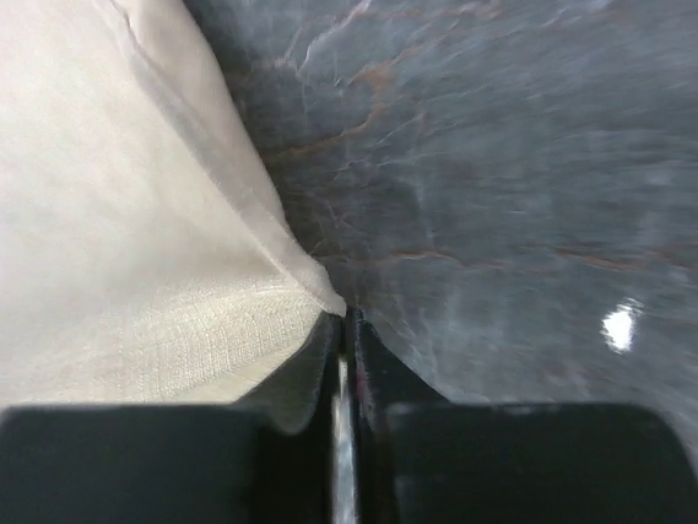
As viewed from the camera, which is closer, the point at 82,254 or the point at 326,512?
the point at 326,512

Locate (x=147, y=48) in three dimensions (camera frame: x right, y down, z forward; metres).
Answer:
(-0.091, -0.097, 0.214)

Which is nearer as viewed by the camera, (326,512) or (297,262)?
(326,512)

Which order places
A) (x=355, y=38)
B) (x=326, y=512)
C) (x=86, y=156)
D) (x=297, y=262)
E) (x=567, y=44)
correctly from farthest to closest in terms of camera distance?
(x=86, y=156), (x=297, y=262), (x=355, y=38), (x=567, y=44), (x=326, y=512)

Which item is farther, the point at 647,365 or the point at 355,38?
the point at 355,38

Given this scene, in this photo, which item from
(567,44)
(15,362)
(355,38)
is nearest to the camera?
(567,44)

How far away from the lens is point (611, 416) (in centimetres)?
3.3

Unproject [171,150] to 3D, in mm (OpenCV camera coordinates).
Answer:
(-83, -52, 223)

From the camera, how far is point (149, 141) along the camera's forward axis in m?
0.228

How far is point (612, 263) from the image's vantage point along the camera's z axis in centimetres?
16.1

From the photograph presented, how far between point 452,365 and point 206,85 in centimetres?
15.9

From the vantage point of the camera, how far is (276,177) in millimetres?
210

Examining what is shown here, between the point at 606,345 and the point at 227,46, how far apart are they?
195 millimetres

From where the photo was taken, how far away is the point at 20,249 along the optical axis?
0.278 meters

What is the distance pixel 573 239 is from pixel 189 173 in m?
0.165

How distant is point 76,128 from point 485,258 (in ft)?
0.707

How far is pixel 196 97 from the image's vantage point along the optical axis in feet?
0.691

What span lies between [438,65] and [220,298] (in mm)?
140

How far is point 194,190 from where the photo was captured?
8.75 inches

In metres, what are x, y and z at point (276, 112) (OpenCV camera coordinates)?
(-0.031, -0.064, 0.204)

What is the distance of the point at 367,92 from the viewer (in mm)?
186

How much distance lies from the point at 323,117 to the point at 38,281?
7.86 inches

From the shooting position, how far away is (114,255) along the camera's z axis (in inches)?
9.77
